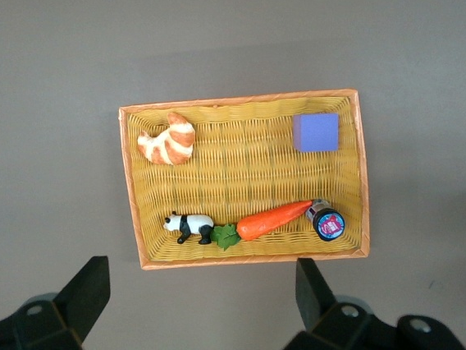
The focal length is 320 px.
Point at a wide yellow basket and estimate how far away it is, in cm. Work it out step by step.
Pixel: (134, 186)
Endpoints: (128, 191), (366, 171)
Size in the image = sqrt((366 - 128)^2 + (191 - 171)^2) = 239 px
Physical size ≈ 39.9 cm
Depth = focal length * physical size / size in the image = 320 * 39.9 / 239 = 53.4 cm
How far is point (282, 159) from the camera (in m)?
0.58
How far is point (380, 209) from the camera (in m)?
0.59
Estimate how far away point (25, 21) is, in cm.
58.2
